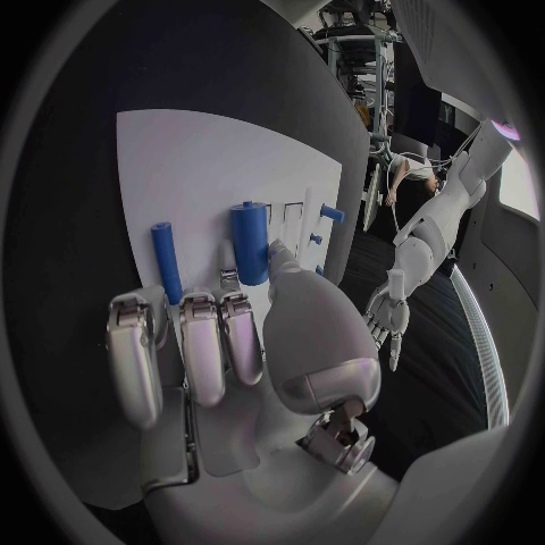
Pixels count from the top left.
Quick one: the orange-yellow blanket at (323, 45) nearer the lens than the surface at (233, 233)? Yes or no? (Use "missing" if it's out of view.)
missing
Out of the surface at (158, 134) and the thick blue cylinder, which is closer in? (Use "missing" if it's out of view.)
The surface at (158, 134), I think.
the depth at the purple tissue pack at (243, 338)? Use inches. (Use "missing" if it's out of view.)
missing
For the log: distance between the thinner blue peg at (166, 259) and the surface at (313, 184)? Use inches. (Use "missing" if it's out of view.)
Roughly 9.0 inches.
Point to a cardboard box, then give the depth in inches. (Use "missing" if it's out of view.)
missing
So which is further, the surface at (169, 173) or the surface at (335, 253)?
The surface at (335, 253), by depth.
